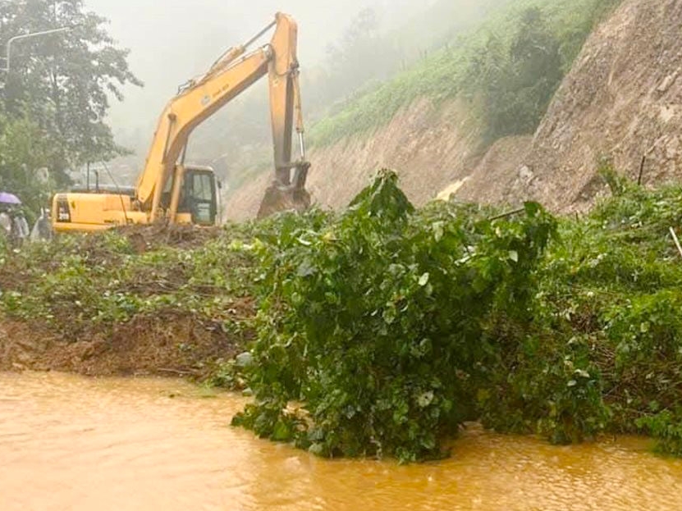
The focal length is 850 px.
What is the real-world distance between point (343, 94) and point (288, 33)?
5283 centimetres

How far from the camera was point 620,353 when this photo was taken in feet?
20.9

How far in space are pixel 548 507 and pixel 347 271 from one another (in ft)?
6.35

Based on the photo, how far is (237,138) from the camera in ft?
229

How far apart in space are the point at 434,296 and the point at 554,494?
1492 mm

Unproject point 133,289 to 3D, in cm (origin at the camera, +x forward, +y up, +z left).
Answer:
(1022, -41, 249)

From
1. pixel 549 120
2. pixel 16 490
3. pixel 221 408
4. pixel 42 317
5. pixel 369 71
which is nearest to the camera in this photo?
pixel 16 490

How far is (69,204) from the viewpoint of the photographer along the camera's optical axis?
19.9 metres

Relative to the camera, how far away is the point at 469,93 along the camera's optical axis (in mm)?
31633

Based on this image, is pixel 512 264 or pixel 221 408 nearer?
pixel 512 264

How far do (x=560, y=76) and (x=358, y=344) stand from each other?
22053 mm

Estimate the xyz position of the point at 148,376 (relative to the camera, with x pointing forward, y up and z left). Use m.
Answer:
(8.39, -1.19, 1.90)

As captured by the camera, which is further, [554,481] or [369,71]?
[369,71]

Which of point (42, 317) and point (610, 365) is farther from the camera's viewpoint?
point (42, 317)

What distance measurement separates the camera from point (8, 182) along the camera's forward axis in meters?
26.1

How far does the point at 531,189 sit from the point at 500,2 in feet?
129

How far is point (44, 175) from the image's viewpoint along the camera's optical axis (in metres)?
29.0

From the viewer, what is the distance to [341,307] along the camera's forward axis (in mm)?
5579

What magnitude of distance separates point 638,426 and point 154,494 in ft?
11.2

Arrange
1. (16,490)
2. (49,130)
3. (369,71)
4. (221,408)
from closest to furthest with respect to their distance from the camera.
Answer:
(16,490), (221,408), (49,130), (369,71)

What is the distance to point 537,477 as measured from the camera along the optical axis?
16.8ft

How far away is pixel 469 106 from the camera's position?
31.5 meters

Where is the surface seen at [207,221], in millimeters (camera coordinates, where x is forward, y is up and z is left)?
(20152, 799, 3169)
